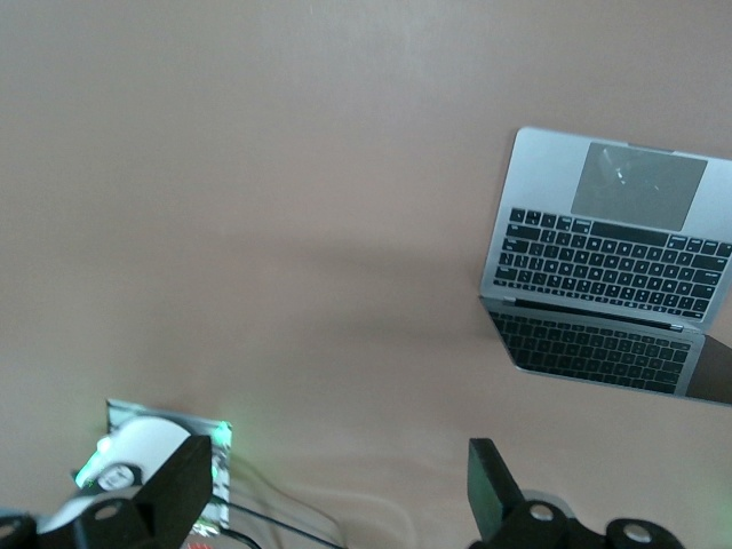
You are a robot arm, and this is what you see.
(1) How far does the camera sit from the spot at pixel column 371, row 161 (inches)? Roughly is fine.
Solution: approximately 21 inches
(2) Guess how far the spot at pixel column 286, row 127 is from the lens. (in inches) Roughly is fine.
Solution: approximately 21 inches
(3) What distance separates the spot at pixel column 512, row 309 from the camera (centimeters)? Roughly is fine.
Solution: approximately 54 centimeters
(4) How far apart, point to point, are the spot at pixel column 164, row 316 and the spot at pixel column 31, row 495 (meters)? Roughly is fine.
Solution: approximately 0.45 meters
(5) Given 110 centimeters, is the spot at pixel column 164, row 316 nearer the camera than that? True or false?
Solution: true
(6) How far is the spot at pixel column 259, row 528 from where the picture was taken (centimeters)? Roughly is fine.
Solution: approximately 74 centimeters
